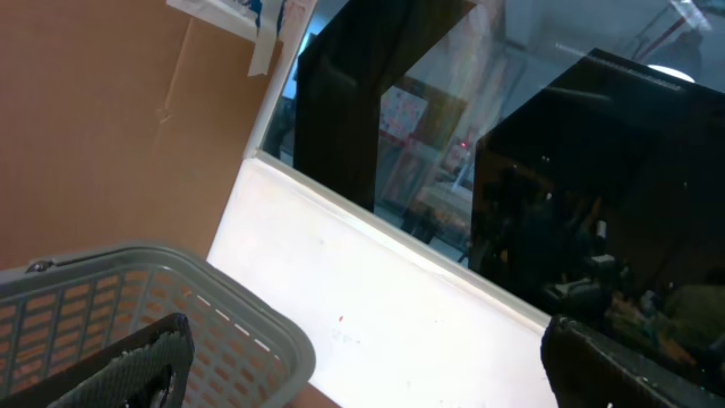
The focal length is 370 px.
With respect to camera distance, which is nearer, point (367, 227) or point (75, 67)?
point (75, 67)

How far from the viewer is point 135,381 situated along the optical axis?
2.99 inches

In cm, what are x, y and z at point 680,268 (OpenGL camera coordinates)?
(50.1, -10.1, -57.9)

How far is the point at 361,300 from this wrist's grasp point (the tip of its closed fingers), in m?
0.646

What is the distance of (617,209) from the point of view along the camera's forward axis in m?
0.602

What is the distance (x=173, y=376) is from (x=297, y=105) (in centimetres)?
74.9

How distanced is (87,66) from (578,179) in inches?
28.76

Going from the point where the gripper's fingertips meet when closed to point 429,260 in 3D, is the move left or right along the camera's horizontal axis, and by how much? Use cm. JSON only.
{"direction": "right", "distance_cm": 11.9}

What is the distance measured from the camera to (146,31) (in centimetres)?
48.5

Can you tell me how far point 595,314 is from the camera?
0.626m

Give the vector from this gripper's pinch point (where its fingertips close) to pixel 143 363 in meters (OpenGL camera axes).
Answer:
(-0.047, 0.000, 0.017)

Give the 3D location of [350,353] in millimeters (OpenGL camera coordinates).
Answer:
(-30, -299, -740)

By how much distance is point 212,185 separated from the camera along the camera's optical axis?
0.740 meters

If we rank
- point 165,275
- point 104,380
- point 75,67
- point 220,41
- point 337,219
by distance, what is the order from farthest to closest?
point 337,219
point 220,41
point 165,275
point 75,67
point 104,380

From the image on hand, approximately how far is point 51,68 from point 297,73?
0.441 meters

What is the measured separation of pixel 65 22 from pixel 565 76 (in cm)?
69.9

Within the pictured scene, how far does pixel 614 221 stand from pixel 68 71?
2.642 feet

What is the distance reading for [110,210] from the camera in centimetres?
56.2

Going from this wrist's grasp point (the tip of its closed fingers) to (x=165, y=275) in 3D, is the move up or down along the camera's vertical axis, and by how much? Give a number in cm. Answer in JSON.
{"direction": "down", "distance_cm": 6.5}

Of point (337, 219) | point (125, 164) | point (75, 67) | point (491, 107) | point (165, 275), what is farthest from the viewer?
point (337, 219)

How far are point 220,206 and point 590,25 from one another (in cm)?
76.7

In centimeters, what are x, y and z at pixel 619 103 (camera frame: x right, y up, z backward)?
(40.8, 16.2, -58.7)

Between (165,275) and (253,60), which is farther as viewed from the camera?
(253,60)

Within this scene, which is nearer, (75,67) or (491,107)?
(75,67)

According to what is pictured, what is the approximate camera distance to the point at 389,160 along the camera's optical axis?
72.8 centimetres

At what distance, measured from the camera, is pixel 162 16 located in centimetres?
49.3

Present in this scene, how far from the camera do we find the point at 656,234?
58.6cm
